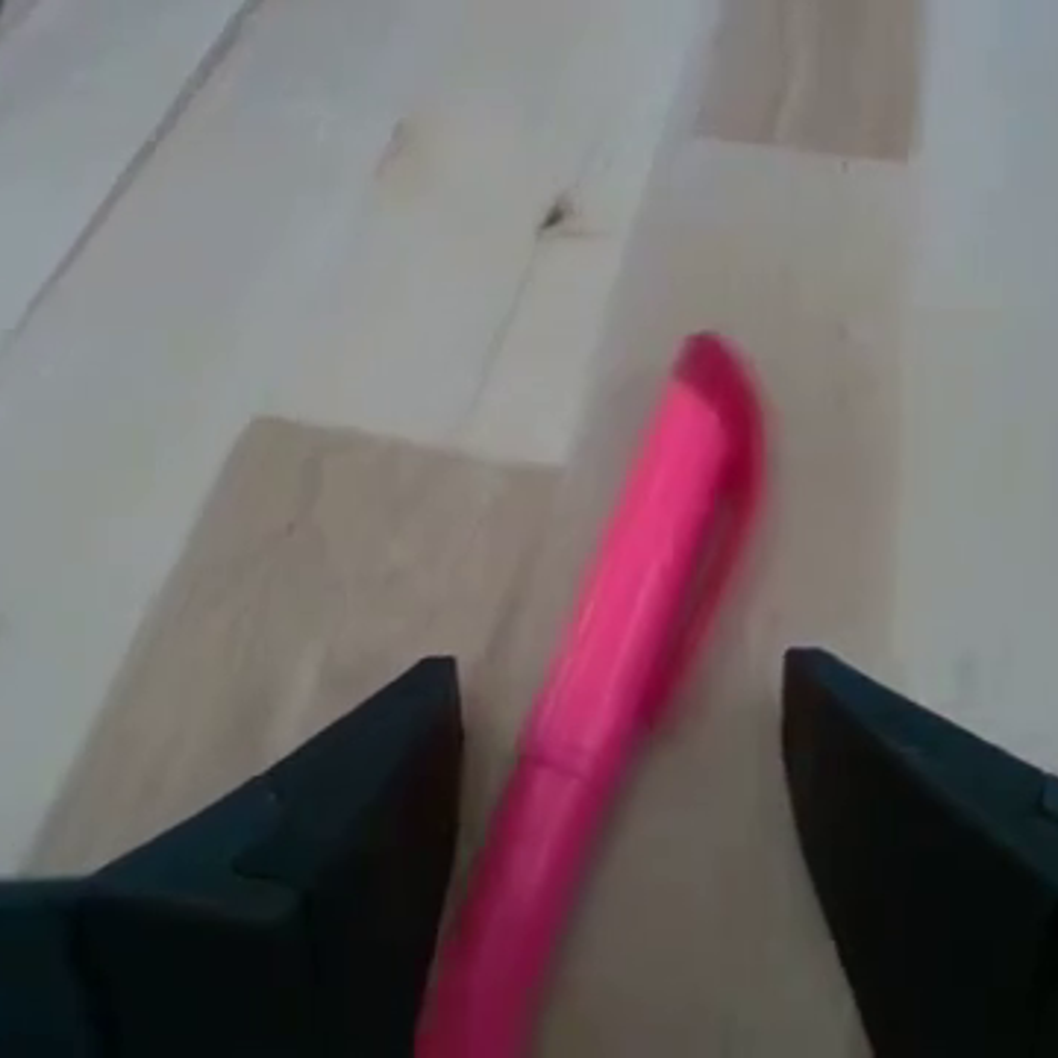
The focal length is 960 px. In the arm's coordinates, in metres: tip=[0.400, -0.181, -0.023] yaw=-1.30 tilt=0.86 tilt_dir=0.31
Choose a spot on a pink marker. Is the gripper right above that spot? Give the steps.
Pink marker: pixel (615, 662)
Where the gripper would land: (626, 705)
Error right in the image ≈ -0.001 m
Error up in the image ≈ 0.003 m
Image right, in the arm's axes = (cos(yaw), sin(yaw)) = (cos(-1.30), sin(-1.30)) = (0.267, -0.964)
Image up, in the arm's axes = (-sin(yaw), cos(yaw)) = (0.964, 0.267)
Move = error right × image right + error up × image up = -0.001 × (0.267, -0.964) + 0.003 × (0.964, 0.267) = (0.003, 0.002) m
Goal = tip + move = (0.400, -0.181) + (0.003, 0.002) = (0.403, -0.179) m
Distance to move = √(0.003² + 0.002²) = 0.004 m
Lined up (within 0.02 m)? 0.004 < 0.02, so yes
